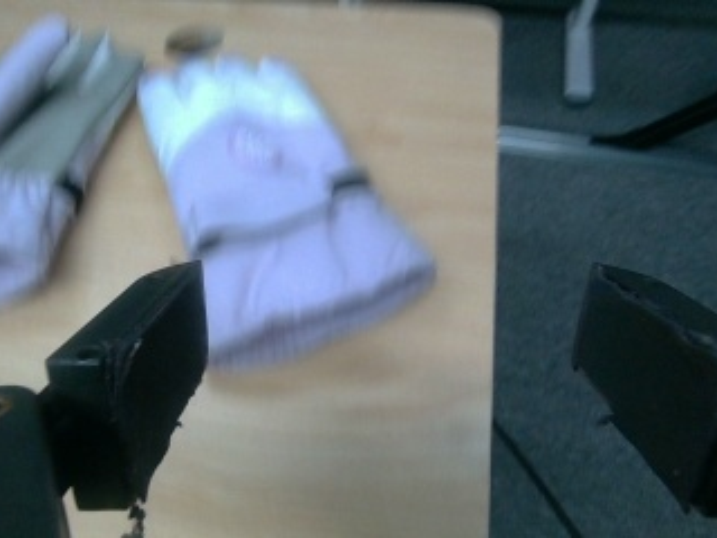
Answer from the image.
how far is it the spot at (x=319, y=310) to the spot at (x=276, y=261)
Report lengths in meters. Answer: Around 0.032 m, point to point.
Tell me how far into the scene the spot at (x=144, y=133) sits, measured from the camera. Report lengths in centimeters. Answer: 33.1 cm or so.
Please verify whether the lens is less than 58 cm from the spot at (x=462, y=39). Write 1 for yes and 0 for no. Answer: 1
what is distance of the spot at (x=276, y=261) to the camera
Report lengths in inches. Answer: That's 8.7 in.
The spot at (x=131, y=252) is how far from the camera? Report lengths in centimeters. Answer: The camera is 26.8 cm from the spot at (x=131, y=252).
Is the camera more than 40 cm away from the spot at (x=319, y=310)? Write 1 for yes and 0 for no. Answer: 0
